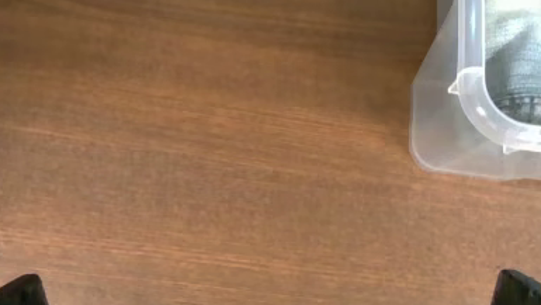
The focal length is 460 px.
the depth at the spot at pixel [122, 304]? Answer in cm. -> Somewhere near 30.3 centimeters.
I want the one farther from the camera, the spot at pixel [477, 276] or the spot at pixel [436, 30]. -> That would be the spot at pixel [436, 30].
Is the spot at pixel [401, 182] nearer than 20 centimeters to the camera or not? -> no
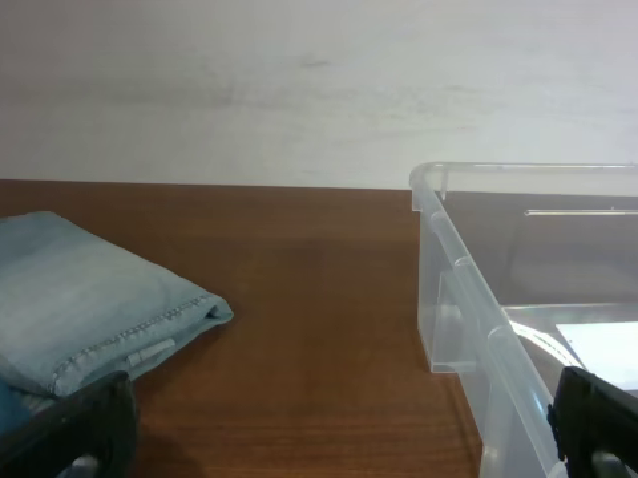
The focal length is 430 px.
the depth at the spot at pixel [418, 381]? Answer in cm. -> Somewhere near 31.7 centimeters.
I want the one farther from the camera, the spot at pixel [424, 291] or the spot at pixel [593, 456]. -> That would be the spot at pixel [424, 291].
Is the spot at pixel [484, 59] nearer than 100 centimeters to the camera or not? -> yes
